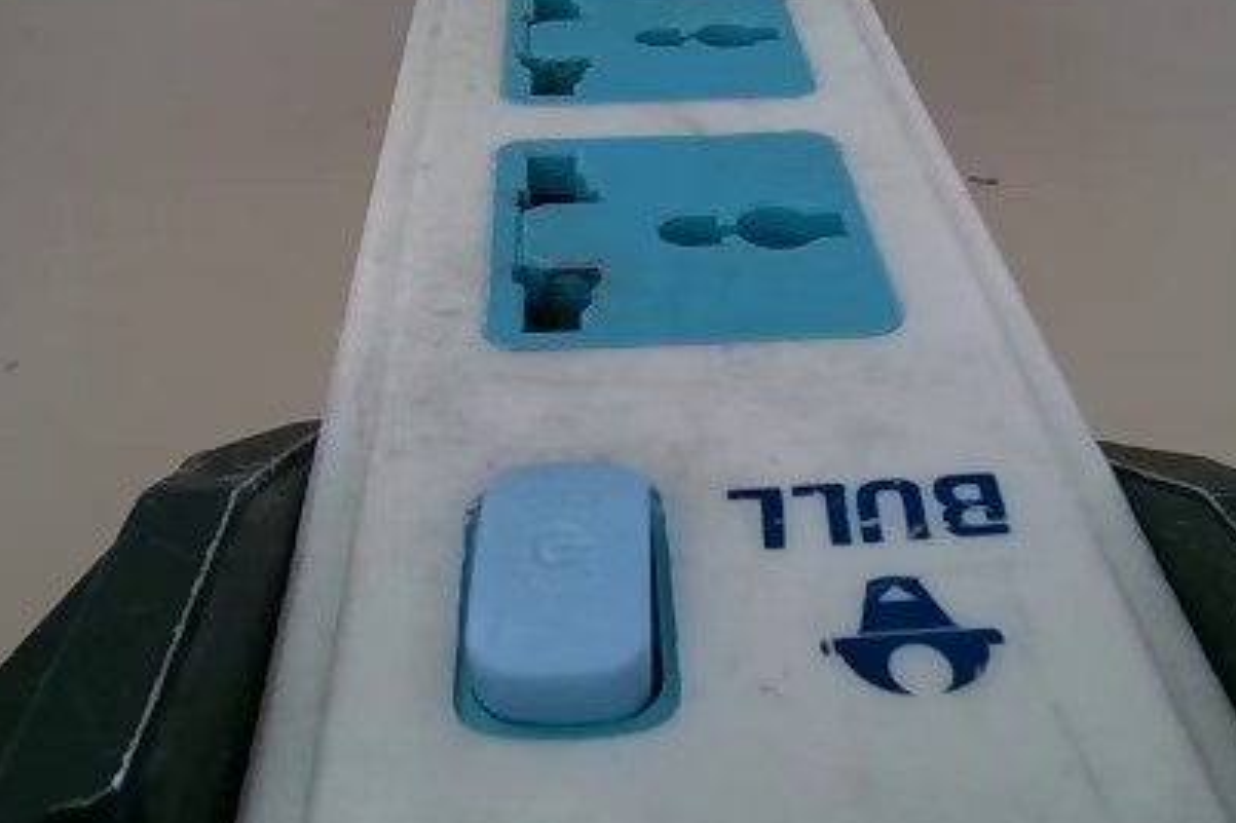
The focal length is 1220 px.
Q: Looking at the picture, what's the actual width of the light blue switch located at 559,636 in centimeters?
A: 1.0 cm
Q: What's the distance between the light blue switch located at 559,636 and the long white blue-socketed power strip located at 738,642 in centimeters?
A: 1.1 cm
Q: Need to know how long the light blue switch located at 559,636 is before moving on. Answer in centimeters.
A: 1.6 cm
